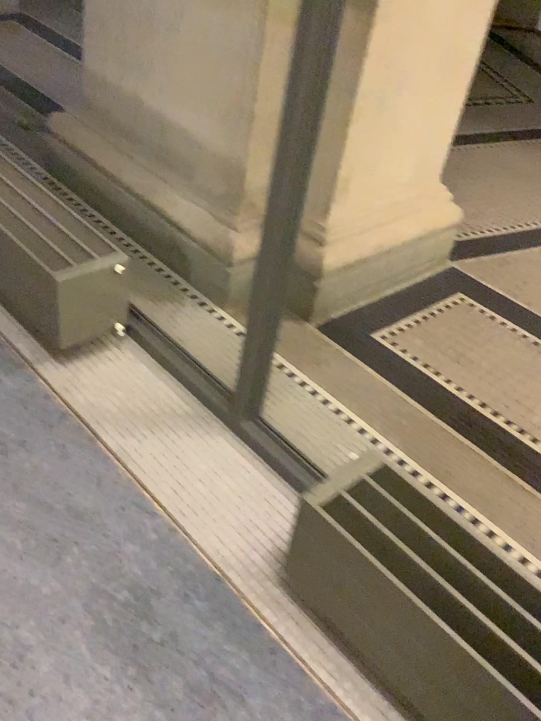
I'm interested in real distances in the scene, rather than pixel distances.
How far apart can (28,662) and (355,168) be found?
4.77 feet

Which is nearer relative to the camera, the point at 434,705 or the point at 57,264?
the point at 434,705

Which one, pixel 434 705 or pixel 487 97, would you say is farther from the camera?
pixel 487 97

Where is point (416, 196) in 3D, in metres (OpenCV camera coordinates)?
(0.46, -0.52, 2.36)

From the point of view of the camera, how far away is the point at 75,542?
1.50 meters

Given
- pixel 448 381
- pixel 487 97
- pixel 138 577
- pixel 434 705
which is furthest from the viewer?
pixel 487 97

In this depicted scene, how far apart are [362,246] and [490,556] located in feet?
3.83

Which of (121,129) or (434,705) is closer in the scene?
(434,705)

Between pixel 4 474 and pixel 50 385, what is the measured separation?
30 centimetres

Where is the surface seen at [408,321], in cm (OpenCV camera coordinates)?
(43, -12, 232)

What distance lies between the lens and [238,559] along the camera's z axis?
153cm

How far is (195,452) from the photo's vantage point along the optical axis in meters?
1.75

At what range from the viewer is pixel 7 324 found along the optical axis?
199 cm

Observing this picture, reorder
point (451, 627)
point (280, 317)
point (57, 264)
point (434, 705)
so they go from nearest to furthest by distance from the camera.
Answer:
1. point (451, 627)
2. point (434, 705)
3. point (280, 317)
4. point (57, 264)

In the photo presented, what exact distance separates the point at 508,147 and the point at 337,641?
2905 mm

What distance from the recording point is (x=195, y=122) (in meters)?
2.20

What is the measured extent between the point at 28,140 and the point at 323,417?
5.85ft

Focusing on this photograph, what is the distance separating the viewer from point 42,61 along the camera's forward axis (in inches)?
143

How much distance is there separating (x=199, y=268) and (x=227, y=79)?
0.56 metres

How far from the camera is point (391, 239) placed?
2315 mm

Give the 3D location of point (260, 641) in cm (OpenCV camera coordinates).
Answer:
(-2, 51, 140)

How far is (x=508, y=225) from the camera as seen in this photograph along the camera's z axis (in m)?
2.86

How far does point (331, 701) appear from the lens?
4.36ft
